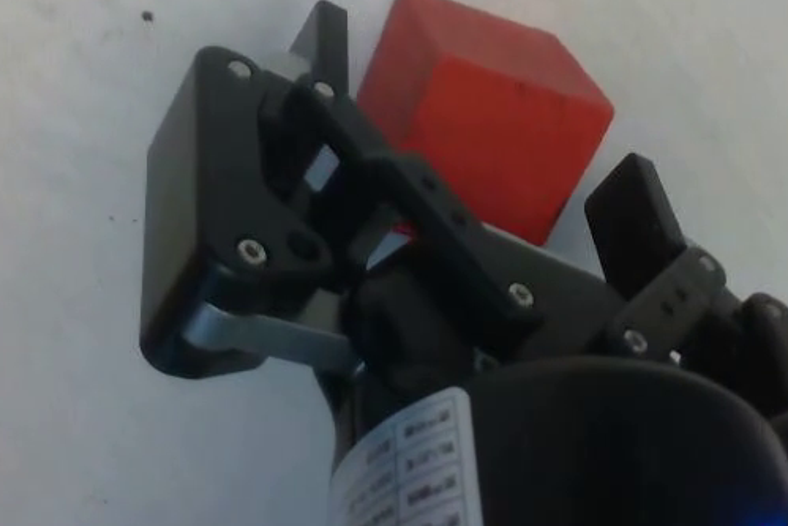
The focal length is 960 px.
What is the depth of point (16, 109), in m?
0.263
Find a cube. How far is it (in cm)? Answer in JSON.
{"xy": [484, 125], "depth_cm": 22.6}
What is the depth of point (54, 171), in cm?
27.4
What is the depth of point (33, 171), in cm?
27.3
